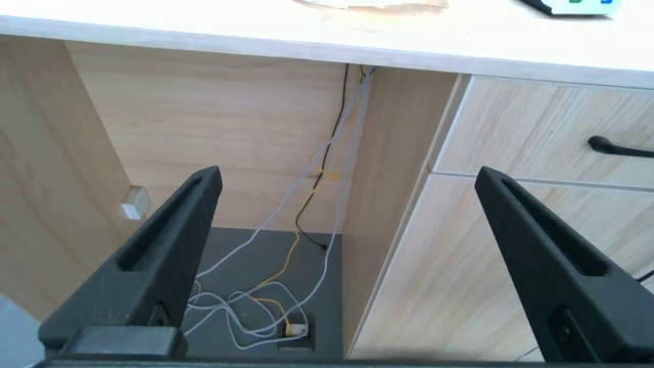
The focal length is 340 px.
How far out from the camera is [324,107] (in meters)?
0.912

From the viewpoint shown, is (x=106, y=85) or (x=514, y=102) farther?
(x=106, y=85)

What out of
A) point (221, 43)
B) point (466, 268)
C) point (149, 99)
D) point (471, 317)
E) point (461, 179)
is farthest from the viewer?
point (149, 99)

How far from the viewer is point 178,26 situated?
0.974 feet

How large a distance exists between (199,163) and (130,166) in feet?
0.750

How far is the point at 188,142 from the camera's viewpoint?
39.84 inches

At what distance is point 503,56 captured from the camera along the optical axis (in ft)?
0.995

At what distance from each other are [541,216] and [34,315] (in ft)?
3.431

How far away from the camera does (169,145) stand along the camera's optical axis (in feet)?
3.349

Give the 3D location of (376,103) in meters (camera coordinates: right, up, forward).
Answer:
(0.110, 0.190, 0.750)

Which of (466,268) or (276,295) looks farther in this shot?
(276,295)

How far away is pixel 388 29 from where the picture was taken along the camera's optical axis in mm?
327

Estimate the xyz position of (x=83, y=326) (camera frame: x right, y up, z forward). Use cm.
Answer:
(-4.7, -2.6, 6.6)

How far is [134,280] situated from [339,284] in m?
1.152

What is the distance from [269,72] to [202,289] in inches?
29.57

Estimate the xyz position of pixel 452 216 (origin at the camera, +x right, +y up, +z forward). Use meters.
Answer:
(0.170, -0.035, 0.461)

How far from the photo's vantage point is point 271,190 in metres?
1.152

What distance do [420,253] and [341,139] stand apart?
1.712 feet

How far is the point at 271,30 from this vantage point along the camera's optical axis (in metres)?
0.307

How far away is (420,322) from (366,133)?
0.463 m

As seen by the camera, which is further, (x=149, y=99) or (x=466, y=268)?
(x=149, y=99)

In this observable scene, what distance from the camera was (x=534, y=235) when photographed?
0.316ft

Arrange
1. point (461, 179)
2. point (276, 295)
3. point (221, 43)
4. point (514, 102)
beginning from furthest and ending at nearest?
point (276, 295)
point (461, 179)
point (514, 102)
point (221, 43)
